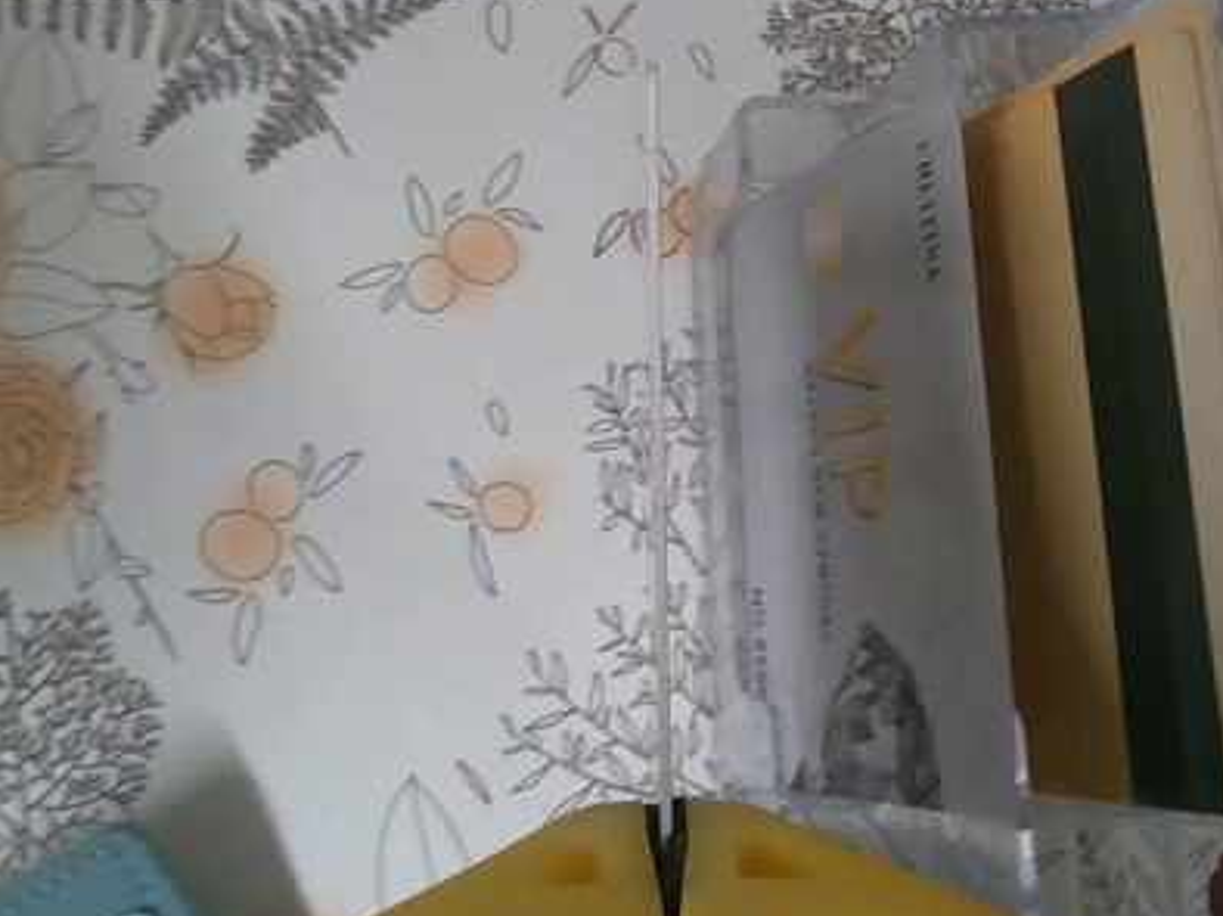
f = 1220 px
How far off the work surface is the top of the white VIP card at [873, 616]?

Measured up from the work surface, the highest point of the white VIP card at [873, 616] is at 5.7cm.

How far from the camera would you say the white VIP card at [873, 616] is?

The image puts the white VIP card at [873, 616] at a depth of 15.3cm.

